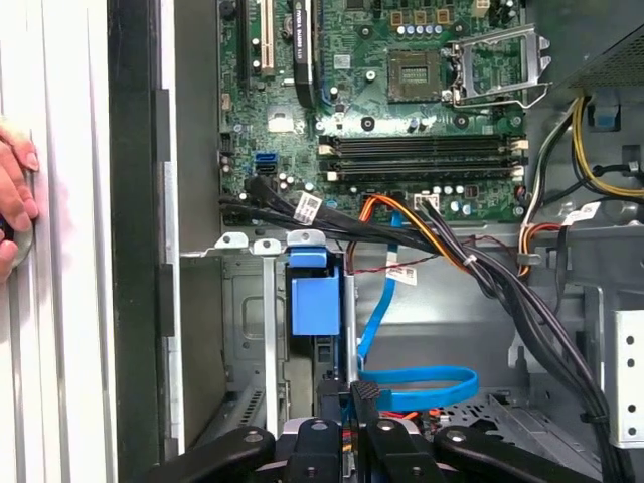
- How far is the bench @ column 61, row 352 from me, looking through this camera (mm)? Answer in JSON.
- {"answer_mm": 349}
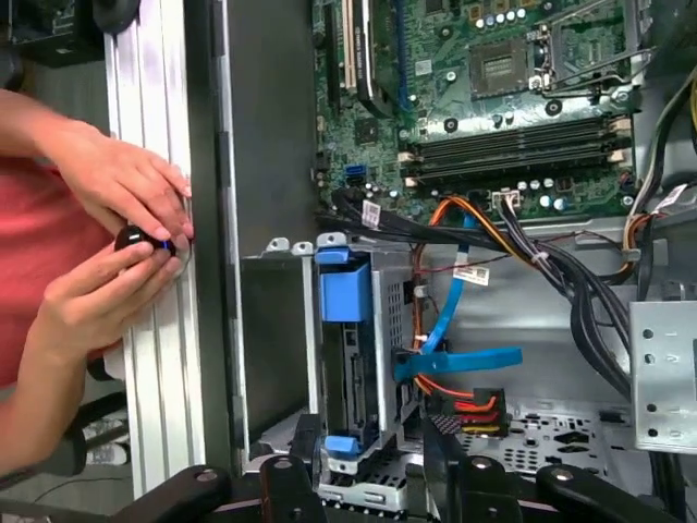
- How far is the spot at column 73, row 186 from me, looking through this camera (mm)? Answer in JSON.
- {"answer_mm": 469}
